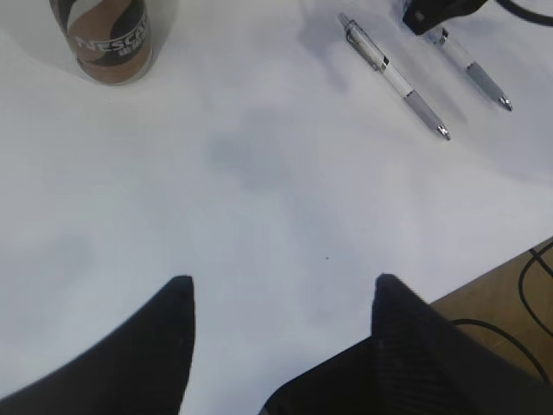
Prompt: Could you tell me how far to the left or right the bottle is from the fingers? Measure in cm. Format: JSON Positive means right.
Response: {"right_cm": -10.9}

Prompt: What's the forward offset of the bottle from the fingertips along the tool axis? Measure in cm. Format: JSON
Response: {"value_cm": 18.2}

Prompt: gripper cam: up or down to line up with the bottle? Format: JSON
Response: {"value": "up"}

